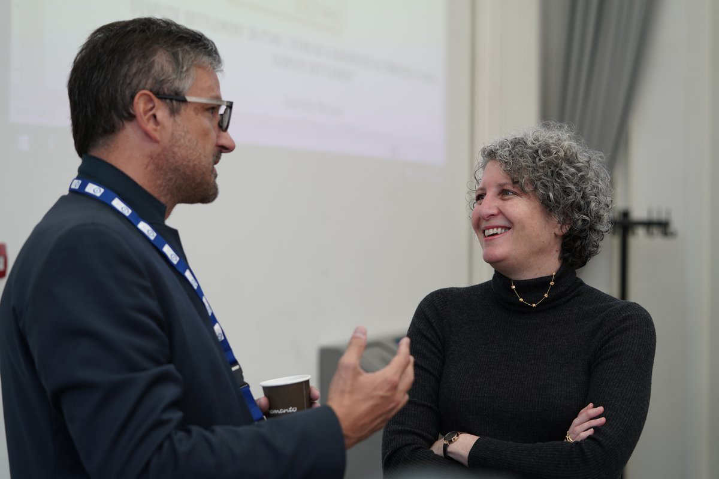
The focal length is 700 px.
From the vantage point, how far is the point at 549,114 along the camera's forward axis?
462 centimetres

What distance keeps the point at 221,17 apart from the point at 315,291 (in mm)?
1332

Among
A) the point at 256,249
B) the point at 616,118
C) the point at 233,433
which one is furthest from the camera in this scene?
the point at 616,118

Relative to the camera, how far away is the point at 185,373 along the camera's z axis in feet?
3.60

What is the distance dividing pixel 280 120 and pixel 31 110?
112 centimetres

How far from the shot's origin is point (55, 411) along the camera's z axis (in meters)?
1.04

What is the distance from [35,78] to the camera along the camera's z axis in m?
2.39

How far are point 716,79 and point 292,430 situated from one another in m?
4.15

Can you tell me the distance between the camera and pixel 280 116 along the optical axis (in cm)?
321

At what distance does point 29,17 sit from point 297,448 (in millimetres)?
1986

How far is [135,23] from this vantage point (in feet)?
4.13

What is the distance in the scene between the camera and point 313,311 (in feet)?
11.2

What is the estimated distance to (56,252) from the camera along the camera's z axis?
101 centimetres

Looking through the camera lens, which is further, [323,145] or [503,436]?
[323,145]

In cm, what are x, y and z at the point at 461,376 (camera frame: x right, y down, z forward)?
(25, 34, 171)

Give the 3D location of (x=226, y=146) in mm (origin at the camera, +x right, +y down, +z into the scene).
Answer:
(-264, -184, 1392)

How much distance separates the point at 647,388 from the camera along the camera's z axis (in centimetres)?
160

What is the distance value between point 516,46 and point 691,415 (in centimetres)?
255

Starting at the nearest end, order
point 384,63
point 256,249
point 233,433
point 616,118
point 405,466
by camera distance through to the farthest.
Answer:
point 233,433, point 405,466, point 256,249, point 384,63, point 616,118

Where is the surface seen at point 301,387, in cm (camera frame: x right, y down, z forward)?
(-11, 28, 132)

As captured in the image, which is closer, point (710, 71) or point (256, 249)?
point (256, 249)

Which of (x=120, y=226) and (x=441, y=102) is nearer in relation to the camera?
(x=120, y=226)

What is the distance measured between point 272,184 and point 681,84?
9.04 feet
